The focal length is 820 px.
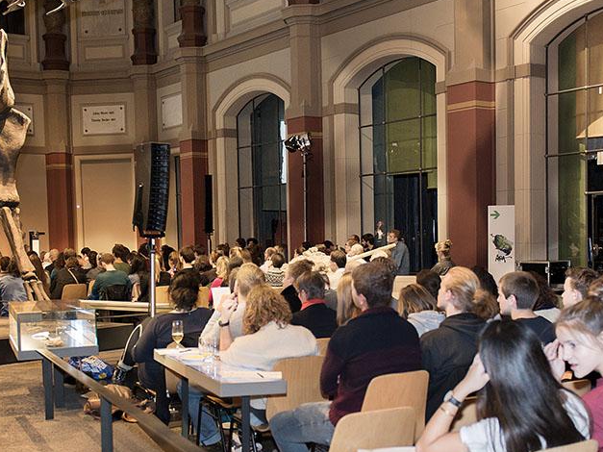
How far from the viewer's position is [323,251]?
1410 centimetres

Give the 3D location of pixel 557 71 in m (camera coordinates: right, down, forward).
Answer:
(4.27, -2.57, 13.65)

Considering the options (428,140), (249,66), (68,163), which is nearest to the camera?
(428,140)

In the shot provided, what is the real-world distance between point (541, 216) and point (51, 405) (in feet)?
31.1

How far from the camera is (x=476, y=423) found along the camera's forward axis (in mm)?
3058

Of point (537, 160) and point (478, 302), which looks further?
point (537, 160)

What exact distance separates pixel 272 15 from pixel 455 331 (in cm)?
1509

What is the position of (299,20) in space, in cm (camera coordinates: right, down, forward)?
(-3, -428, 1729)

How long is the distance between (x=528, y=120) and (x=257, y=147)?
8802mm

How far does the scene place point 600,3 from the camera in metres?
12.6

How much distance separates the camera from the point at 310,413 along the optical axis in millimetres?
4603

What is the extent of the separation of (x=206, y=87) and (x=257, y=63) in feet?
7.78

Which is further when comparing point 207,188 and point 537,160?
point 207,188

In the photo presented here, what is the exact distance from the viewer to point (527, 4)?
1315 centimetres

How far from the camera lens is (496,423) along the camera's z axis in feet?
9.92

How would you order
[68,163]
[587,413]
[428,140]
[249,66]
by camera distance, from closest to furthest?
[587,413], [428,140], [249,66], [68,163]

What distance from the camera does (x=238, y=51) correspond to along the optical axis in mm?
19824

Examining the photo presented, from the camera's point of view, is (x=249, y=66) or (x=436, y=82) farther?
(x=249, y=66)

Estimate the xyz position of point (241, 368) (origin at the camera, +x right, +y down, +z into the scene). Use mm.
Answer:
(-373, 896, 5102)

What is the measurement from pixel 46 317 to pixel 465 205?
8748 millimetres

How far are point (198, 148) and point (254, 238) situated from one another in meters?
2.70

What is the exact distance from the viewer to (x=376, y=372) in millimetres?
4398

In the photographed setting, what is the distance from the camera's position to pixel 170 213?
2259 cm
